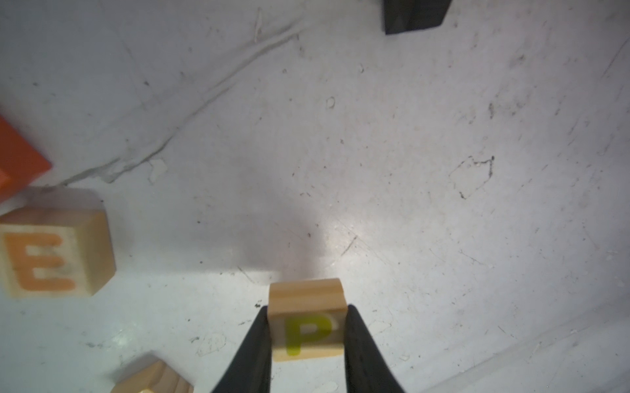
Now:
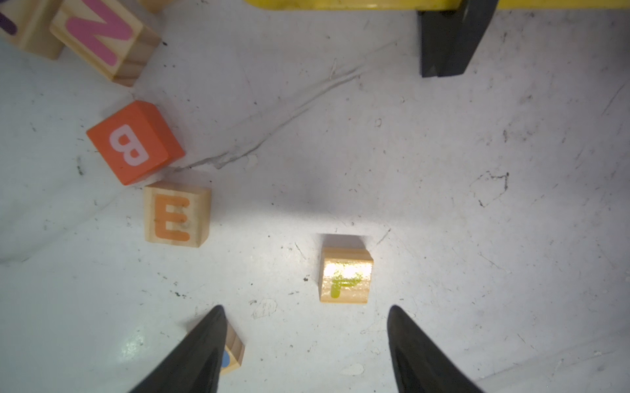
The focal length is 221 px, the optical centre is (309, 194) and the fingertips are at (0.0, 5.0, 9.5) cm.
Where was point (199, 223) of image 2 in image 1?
[87, 264]
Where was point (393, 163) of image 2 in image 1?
[354, 156]
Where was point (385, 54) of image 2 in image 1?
[332, 1]
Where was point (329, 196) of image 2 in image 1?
[274, 204]
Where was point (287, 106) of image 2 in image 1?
[197, 86]
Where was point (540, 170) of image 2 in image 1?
[530, 150]
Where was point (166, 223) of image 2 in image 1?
[33, 270]
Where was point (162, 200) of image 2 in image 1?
[17, 241]
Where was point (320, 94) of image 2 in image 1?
[243, 65]
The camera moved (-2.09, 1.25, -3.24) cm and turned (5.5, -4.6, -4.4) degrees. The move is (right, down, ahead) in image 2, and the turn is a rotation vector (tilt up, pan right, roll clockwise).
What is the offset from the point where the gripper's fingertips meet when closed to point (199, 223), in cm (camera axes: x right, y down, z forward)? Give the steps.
Same point in image 1: (87, 264)
Lens distortion: small
Without the rotation = (87, 264) rotated by (-5.5, 4.6, 4.4) degrees = (109, 266)
Shift in x = 109 - 199 = -90 px
Pixels from centre = 109 - 309 = -200 px
Depth = (focal length * move right - pixels from centre * move ahead) / shift = (221 * (-2.09) - (-200) * (-3.24)) / (-90) = (-461.89 - 648) / (-90) = -1109.89 / (-90) = 12.3 cm
Right of the camera = (x - centre x) * depth / focal length = (199 - 309) * 12.3 / 221 = -6.1 cm
Down from the camera = (y - centre y) * depth / focal length = (223 - 194) * 12.3 / 221 = 1.6 cm
From the fingertips = (right, down, depth) - fingertips = (-6.1, 1.6, 12.3) - (0.0, 5.0, 9.5) = (-6.1, -3.4, 2.8) cm
Between the fingers? no
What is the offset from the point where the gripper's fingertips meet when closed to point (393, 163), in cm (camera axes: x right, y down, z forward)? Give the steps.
Same point in image 1: (354, 156)
Lens distortion: small
Without the rotation = (354, 156) rotated by (-5.5, 4.6, 4.4) degrees = (374, 181)
Shift in x = 374 - 393 = -19 px
Pixels from centre = 374 - 309 = 65 px
Depth = (focal length * move right - pixels from centre * move ahead) / shift = (221 * (-2.09) - 65 * (-3.24)) / (-19) = (-461.89 - (-210.6)) / (-19) = -251.29 / (-19) = 13.2 cm
Right of the camera: about 5.0 cm
Down from the camera: about -1.7 cm
From the fingertips = (right, down, depth) - fingertips = (5.0, -1.7, 13.2) - (0.0, 5.0, 9.5) = (5.0, -6.7, 3.7) cm
Between the fingers? no
